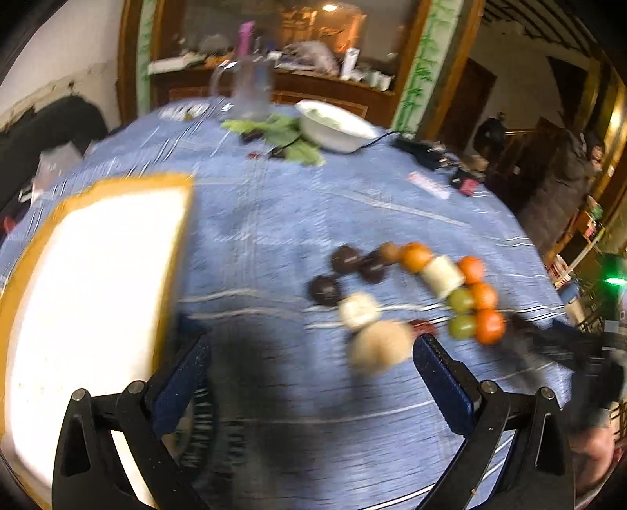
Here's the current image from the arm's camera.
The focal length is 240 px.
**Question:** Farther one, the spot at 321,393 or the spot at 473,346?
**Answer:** spot at 473,346

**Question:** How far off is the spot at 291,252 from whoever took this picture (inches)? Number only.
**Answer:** 8.4

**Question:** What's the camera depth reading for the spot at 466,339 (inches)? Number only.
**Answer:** 7.4

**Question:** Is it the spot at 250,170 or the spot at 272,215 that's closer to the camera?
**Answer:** spot at 272,215

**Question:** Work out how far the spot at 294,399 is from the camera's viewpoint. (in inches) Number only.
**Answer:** 5.3

